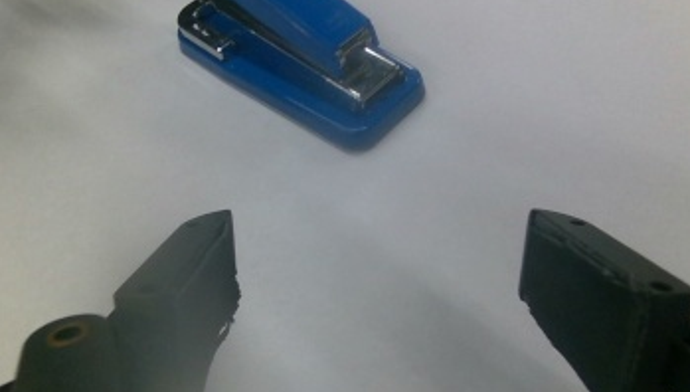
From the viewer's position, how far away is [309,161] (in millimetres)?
178

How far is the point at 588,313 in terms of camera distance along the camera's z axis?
2.97 inches

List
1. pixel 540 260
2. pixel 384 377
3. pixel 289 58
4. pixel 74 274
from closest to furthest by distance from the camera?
pixel 540 260 < pixel 384 377 < pixel 74 274 < pixel 289 58

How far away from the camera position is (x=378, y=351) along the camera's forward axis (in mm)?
132

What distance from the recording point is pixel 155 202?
175 millimetres

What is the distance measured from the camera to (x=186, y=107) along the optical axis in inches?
8.06

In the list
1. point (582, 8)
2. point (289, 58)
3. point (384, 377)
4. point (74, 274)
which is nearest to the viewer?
point (384, 377)

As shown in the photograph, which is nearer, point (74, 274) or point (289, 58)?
point (74, 274)

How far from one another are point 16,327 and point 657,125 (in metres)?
0.251

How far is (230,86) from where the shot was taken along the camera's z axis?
8.24 inches

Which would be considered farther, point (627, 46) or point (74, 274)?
point (627, 46)

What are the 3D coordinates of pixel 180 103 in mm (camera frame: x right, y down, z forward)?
(-79, -44, 207)

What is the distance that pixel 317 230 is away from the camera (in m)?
0.159

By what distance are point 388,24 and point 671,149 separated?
5.33 inches

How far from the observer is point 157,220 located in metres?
0.170

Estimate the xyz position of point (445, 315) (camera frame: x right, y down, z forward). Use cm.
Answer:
(3.2, 3.8, 13.6)

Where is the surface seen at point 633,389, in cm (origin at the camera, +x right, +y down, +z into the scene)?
(4.5, 3.0, 6.7)

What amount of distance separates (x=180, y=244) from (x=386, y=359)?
78mm

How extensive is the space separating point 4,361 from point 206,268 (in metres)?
0.122

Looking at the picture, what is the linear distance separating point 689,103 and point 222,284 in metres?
0.188

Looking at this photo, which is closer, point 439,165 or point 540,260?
point 540,260

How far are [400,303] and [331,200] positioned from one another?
4.8 centimetres

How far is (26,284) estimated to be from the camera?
16.0cm
